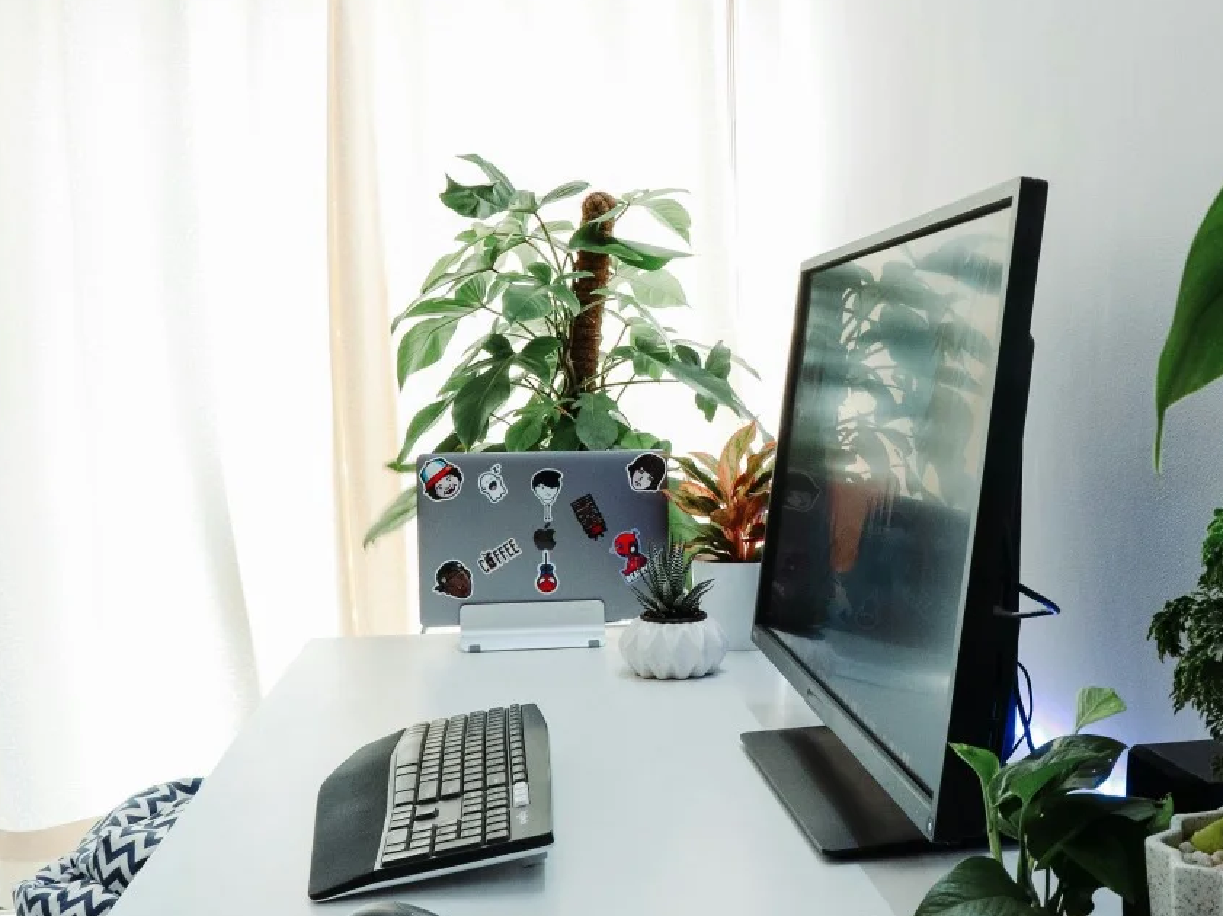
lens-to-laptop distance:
213 cm
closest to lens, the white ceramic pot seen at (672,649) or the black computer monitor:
the black computer monitor
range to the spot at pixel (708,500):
209 cm
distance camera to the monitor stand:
147 cm
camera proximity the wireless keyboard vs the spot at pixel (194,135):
the wireless keyboard
